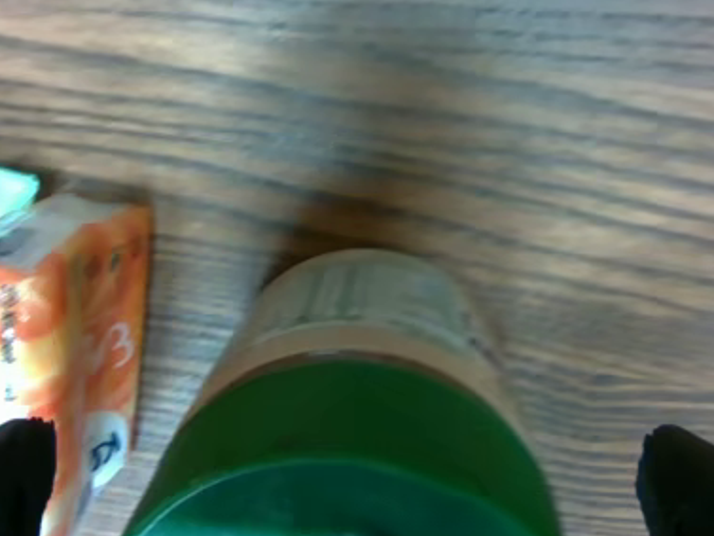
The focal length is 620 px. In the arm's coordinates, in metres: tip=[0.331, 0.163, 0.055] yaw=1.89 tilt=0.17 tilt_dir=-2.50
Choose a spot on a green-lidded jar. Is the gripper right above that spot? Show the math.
Green-lidded jar: at (347, 464)
Spot straight below the gripper: (347, 454)
Gap right in the picture ≈ 0.001 m
Gap up in the picture ≈ 0.012 m
Picture right, in the arm's axes = (cos(yaw), sin(yaw)) = (cos(1.89), sin(1.89)) = (-0.314, 0.949)
Picture up, in the arm's axes = (-sin(yaw), cos(yaw)) = (-0.949, -0.314)
Move = gap right × picture right + gap up × picture up = 0.001 × (-0.314, 0.949) + 0.012 × (-0.949, -0.314) = (-0.012, -0.003) m
Target = tip + move = (0.331, 0.163) + (-0.012, -0.003) = (0.319, 0.160) m
Length of the move = √((-0.012)² + (-0.003)²) = 0.012 m
Lined up (within 0.02 m)? 0.012 < 0.02, so yes
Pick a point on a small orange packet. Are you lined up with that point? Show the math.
Small orange packet: at (36, 279)
Spot straight below the gripper: (347, 454)
Gap right in the picture ≈ -0.056 m
Gap up in the picture ≈ 0.022 m
Picture right, in the arm's axes = (cos(yaw), sin(yaw)) = (cos(1.89), sin(1.89)) = (-0.314, 0.949)
Picture up, in the arm's axes = (-sin(yaw), cos(yaw)) = (-0.949, -0.314)
Move = gap right × picture right + gap up × picture up = -0.056 × (-0.314, 0.949) + 0.022 × (-0.949, -0.314) = (-0.003, -0.060) m
Target = tip + move = (0.331, 0.163) + (-0.003, -0.060) = (0.328, 0.103) m
Length of the move = √((-0.003)² + (-0.060)²) = 0.060 m
Lined up (within 0.02 m)? 0.060 ≥ 0.02, so no
